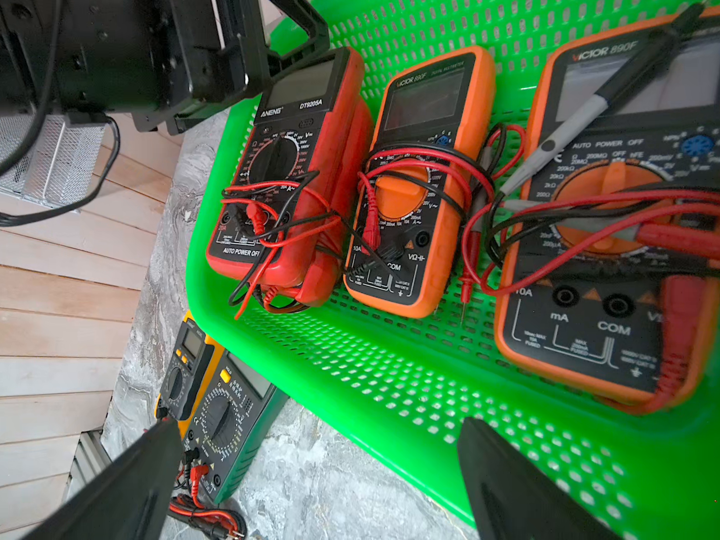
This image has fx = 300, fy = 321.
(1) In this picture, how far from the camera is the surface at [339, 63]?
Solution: Roughly 9.0 in.
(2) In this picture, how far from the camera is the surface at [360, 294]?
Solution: Roughly 9.0 in.
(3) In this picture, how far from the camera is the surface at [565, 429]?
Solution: Roughly 6.8 in.
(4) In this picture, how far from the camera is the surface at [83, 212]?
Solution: Roughly 19.4 in.
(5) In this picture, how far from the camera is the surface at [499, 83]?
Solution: Roughly 9.2 in.
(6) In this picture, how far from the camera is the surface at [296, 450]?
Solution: Roughly 11.0 in.
